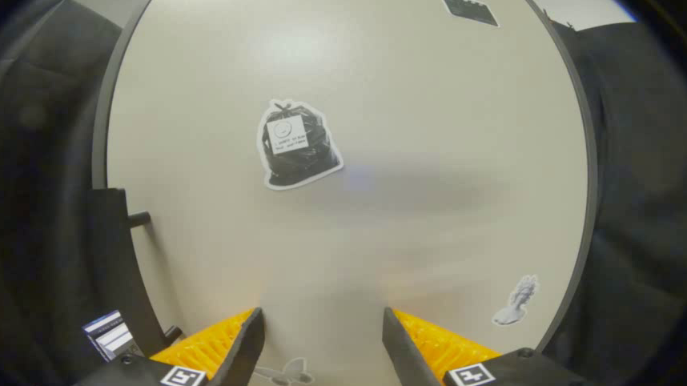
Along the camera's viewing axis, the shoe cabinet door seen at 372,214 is 0.139 m out.
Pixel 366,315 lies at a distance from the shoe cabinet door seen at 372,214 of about 0.070 m.
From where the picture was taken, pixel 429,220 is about 0.139 m away.
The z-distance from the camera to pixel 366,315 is 0.141 m.
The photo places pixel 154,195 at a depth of 0.140 m.
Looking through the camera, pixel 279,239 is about 0.140 m away.
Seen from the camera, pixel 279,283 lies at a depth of 0.140 m.
